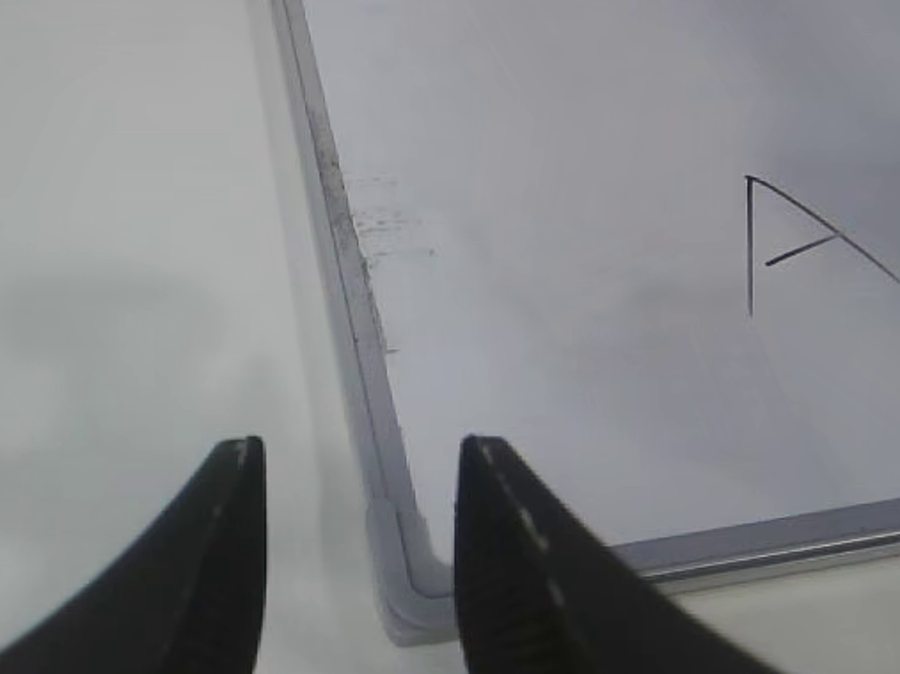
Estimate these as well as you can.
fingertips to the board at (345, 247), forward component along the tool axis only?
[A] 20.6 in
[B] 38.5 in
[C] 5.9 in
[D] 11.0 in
D
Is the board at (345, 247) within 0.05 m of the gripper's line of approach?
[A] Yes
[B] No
B
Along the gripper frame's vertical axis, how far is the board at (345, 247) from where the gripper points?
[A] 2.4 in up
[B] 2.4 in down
B
